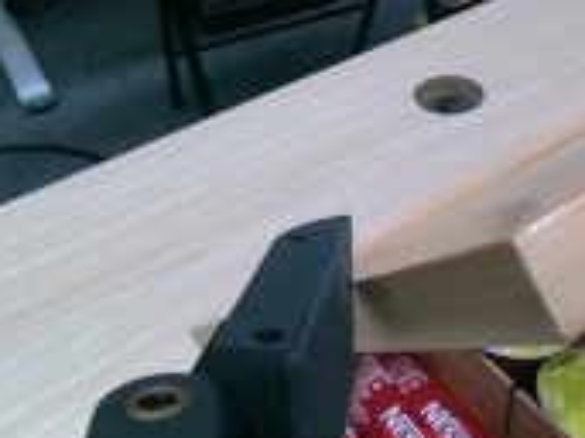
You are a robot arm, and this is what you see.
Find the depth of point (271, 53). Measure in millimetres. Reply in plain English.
Point (271, 53) sits about 1834 millimeters away.
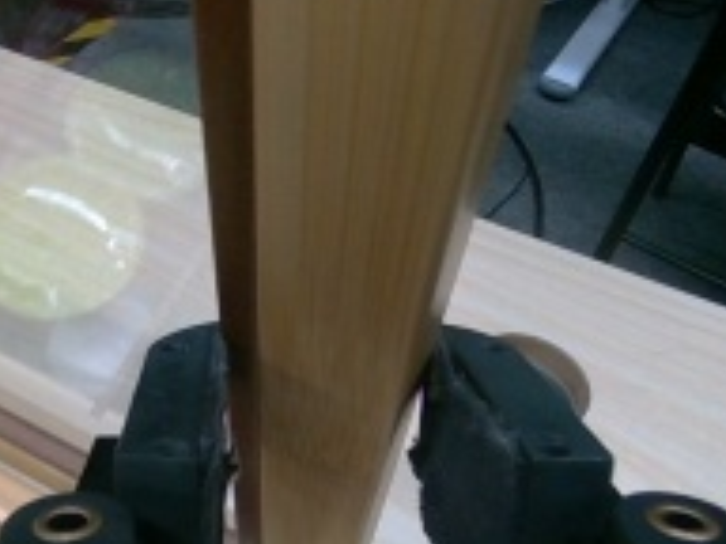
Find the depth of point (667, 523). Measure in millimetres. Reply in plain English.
Point (667, 523) sits about 73 millimeters away.
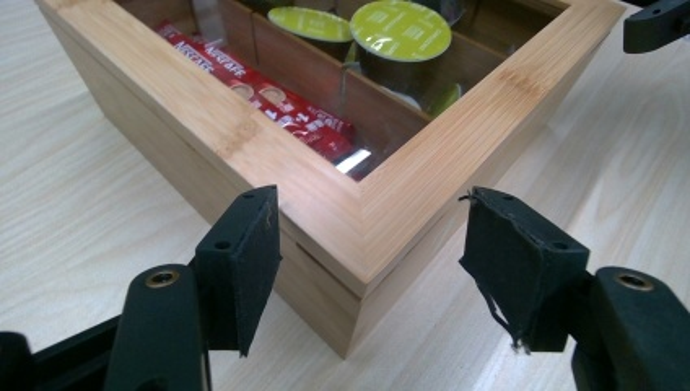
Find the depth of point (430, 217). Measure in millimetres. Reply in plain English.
Point (430, 217) sits about 105 millimeters away.
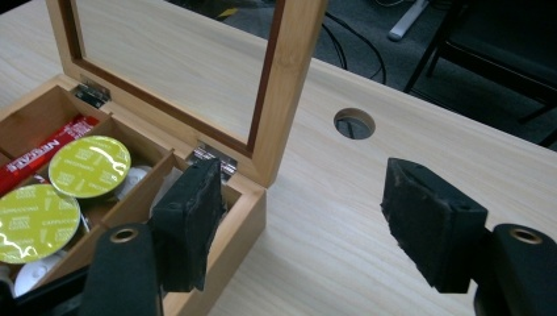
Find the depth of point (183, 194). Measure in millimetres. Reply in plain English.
Point (183, 194) sits about 74 millimeters away.
